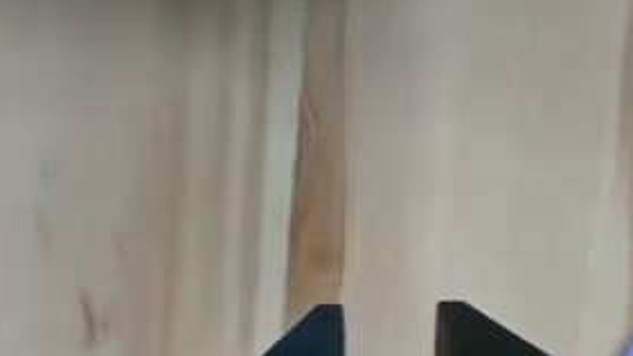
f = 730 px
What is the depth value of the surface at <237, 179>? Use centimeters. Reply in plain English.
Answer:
The distance between the lens and the surface at <237, 179> is 19.7 centimeters.
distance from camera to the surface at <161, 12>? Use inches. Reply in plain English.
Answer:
The surface at <161, 12> sits 7.6 inches from the camera.
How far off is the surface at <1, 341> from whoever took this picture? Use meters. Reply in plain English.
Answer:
From the lens, the surface at <1, 341> is about 0.190 meters away.
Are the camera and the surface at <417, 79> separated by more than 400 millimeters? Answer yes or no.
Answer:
No
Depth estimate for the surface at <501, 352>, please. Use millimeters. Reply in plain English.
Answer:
The surface at <501, 352> sits 85 millimeters from the camera.
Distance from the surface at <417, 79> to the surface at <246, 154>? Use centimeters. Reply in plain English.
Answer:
The 3D distance between the surface at <246, 154> and the surface at <417, 79> comes to 5.2 centimeters.
